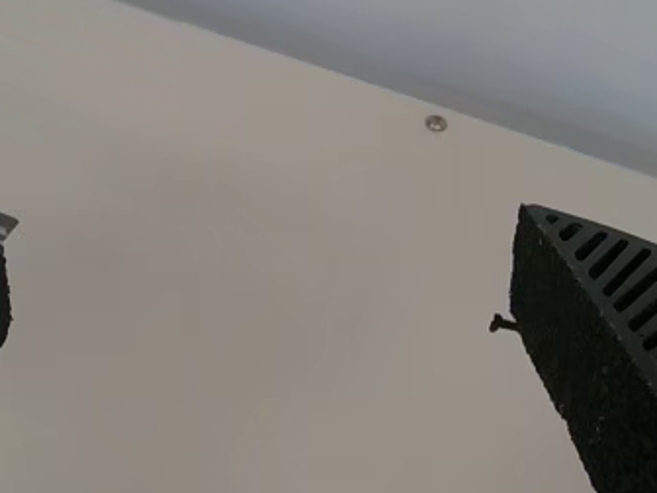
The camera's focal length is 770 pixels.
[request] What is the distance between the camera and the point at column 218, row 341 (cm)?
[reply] 39 centimeters
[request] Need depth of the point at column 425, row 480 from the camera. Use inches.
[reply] 14 inches
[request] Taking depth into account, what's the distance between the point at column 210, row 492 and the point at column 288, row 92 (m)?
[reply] 0.27 meters
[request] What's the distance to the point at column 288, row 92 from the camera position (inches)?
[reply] 20 inches
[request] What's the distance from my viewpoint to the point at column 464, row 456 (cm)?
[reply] 37 centimeters
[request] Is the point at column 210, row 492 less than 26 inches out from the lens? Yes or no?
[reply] yes
